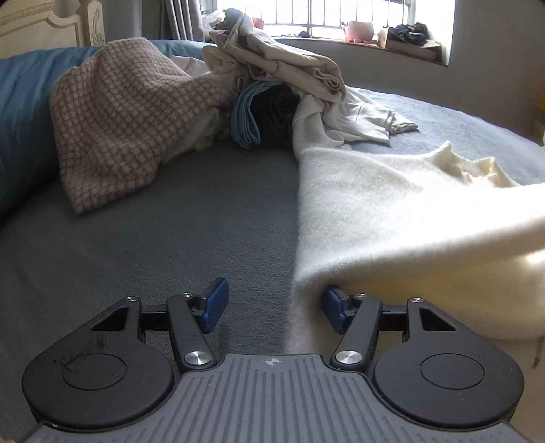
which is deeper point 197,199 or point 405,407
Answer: Point 197,199
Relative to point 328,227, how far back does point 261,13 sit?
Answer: 1359 millimeters
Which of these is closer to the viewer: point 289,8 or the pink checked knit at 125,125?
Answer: The pink checked knit at 125,125
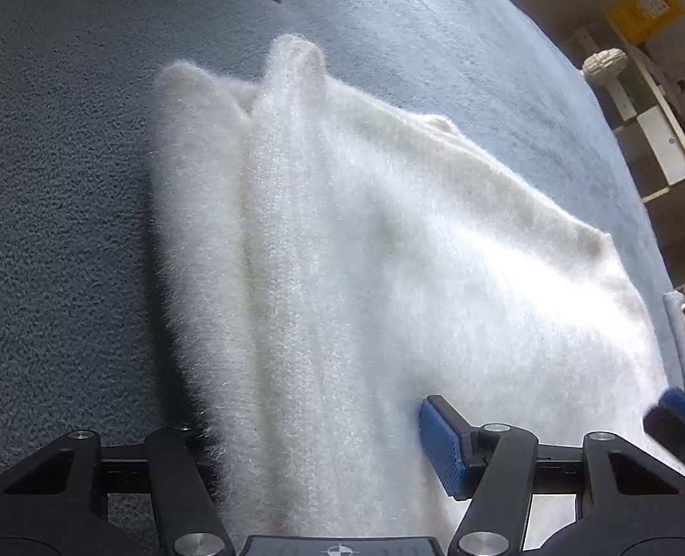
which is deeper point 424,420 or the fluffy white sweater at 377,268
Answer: The fluffy white sweater at 377,268
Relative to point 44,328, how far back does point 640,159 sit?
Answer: 1333 millimeters
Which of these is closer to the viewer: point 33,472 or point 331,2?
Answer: Point 33,472
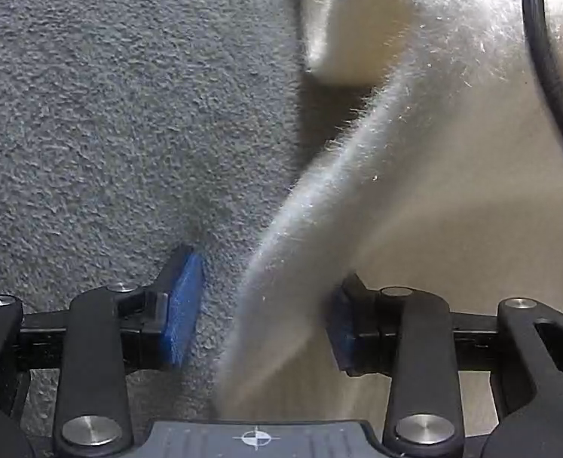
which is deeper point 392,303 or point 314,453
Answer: Point 392,303
